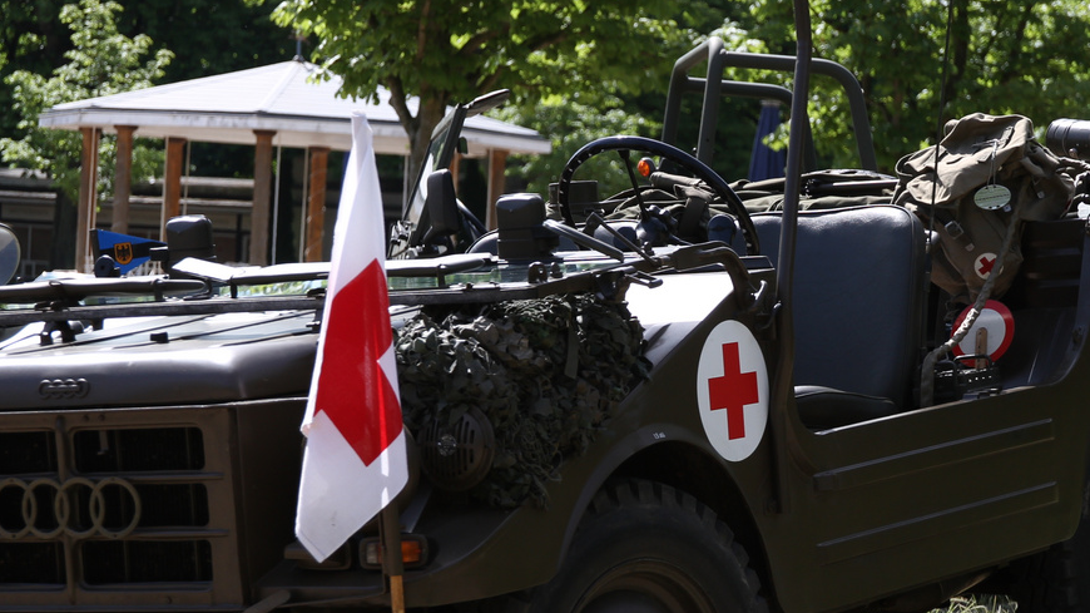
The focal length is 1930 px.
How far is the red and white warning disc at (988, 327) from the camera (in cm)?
601.6
